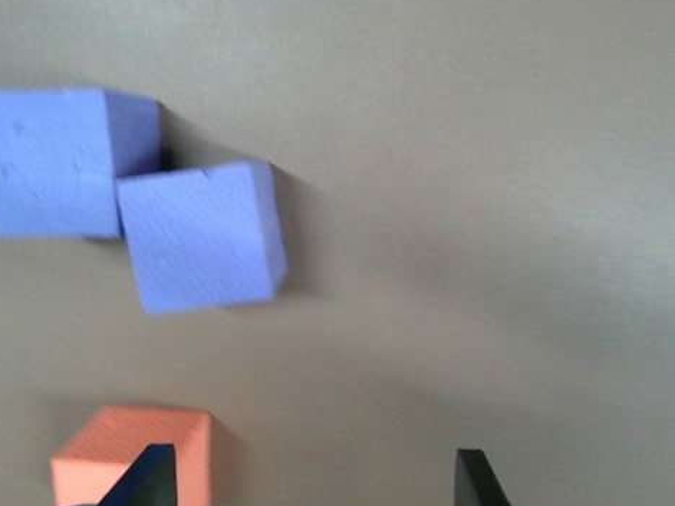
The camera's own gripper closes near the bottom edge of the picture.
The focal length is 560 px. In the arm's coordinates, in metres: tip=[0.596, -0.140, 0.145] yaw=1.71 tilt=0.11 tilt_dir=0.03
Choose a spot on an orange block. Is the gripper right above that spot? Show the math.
Orange block: at (95, 457)
Going straight down, the gripper lands at: (334, 333)
Error right in the picture ≈ -0.116 m
Error up in the picture ≈ -0.045 m
Picture right, in the arm's axes = (cos(yaw), sin(yaw)) = (cos(1.71), sin(1.71)) = (-0.139, 0.990)
Picture up, in the arm's axes = (-sin(yaw), cos(yaw)) = (-0.990, -0.139)
Move = error right × picture right + error up × picture up = -0.116 × (-0.139, 0.990) + (-0.045) × (-0.990, -0.139) = (0.061, -0.109) m
New position = tip + move = (0.596, -0.140) + (0.061, -0.109) = (0.657, -0.249) m
Distance to move = √(0.061² + (-0.109)²) = 0.125 m
Lined up (within 0.02 m)? 0.125 ≥ 0.02, so no
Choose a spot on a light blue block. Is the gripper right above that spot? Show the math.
Light blue block: at (204, 232)
Going straight down, the gripper lands at: (334, 333)
Error right in the picture ≈ -0.053 m
Error up in the picture ≈ 0.065 m
Picture right, in the arm's axes = (cos(yaw), sin(yaw)) = (cos(1.71), sin(1.71)) = (-0.139, 0.990)
Picture up, in the arm's axes = (-sin(yaw), cos(yaw)) = (-0.990, -0.139)
Move = error right × picture right + error up × picture up = -0.053 × (-0.139, 0.990) + 0.065 × (-0.990, -0.139) = (-0.057, -0.062) m
New position = tip + move = (0.596, -0.140) + (-0.057, -0.062) = (0.539, -0.202) m
Distance to move = √((-0.057)² + (-0.062)²) = 0.084 m
Lined up (within 0.02 m)? 0.084 ≥ 0.02, so no
